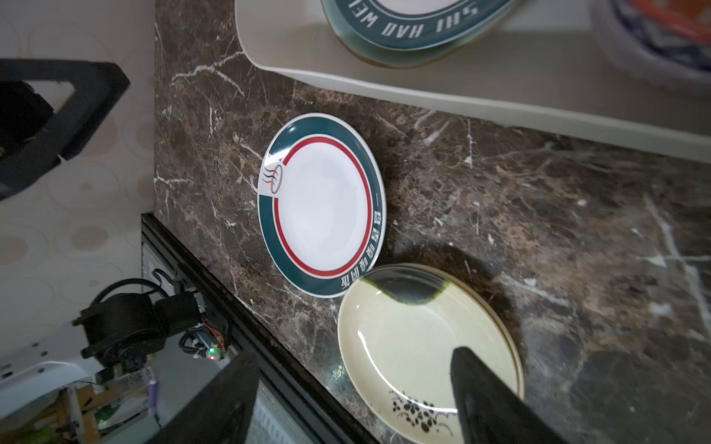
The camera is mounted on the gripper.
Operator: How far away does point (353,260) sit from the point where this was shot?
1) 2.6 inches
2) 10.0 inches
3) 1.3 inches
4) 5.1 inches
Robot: 2
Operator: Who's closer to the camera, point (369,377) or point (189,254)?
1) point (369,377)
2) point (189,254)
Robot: 1
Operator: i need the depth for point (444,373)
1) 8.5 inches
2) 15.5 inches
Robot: 1
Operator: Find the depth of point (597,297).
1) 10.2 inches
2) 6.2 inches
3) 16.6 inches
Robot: 2
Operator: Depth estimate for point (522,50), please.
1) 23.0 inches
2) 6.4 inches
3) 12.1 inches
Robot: 2
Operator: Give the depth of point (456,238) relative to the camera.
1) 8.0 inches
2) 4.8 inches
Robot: 1
